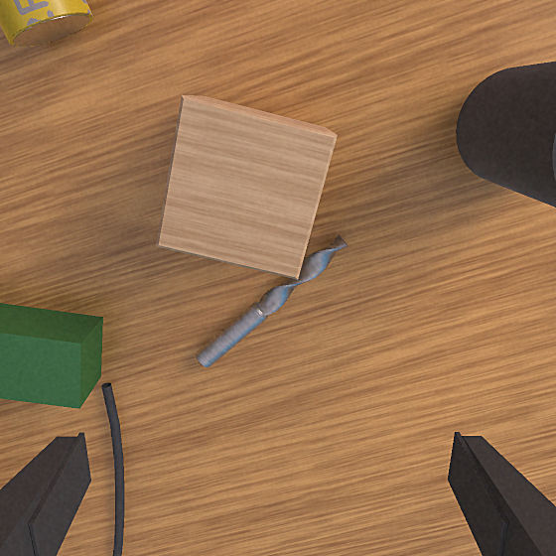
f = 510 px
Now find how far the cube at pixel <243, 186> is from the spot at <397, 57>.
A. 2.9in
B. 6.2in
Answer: A
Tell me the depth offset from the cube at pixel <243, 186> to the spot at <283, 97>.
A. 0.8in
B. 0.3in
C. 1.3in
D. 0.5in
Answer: C
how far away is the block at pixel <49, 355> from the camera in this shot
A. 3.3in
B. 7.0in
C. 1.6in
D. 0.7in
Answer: B
